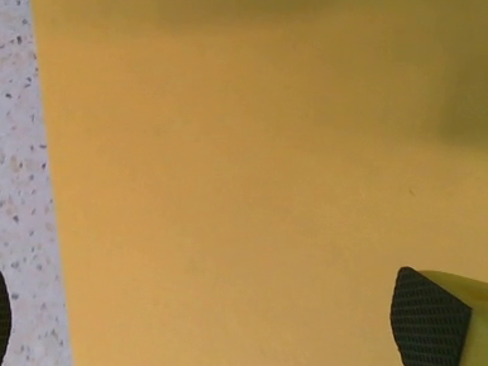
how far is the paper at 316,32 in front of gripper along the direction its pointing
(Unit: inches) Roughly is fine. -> 2 in
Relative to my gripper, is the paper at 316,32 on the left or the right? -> Right
